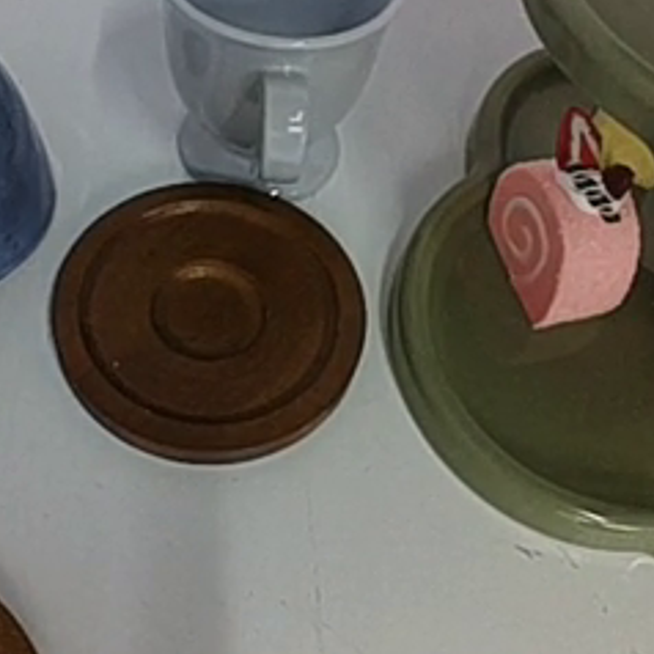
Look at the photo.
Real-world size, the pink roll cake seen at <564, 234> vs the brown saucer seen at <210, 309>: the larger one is the brown saucer.
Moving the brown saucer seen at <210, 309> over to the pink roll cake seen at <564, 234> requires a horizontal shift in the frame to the right.
